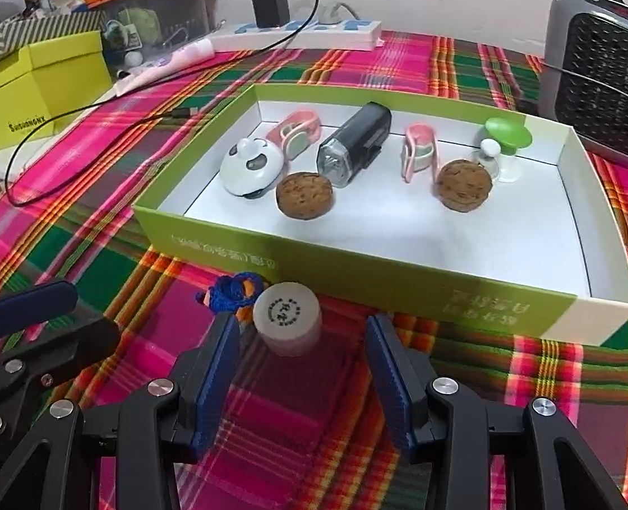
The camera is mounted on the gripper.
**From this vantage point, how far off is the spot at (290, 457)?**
11.3 centimetres

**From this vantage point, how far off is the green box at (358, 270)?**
13.1 centimetres

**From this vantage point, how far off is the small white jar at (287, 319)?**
13.1 centimetres

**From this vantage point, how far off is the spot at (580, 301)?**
10.2 centimetres

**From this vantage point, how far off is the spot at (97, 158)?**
25.7 centimetres

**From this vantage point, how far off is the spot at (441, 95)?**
27.6 centimetres

